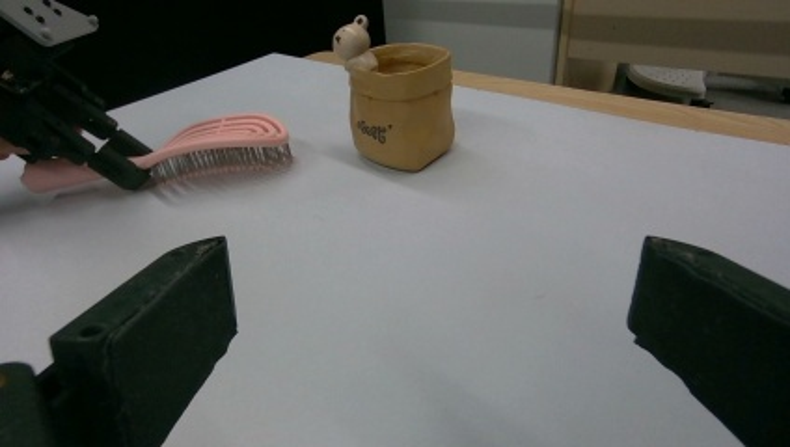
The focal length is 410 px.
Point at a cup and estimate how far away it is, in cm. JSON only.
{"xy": [405, 105], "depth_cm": 28.1}
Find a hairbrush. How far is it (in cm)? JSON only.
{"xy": [224, 140], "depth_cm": 32.0}
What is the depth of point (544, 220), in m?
0.250
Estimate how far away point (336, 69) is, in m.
0.556
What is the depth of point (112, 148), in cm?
34.2
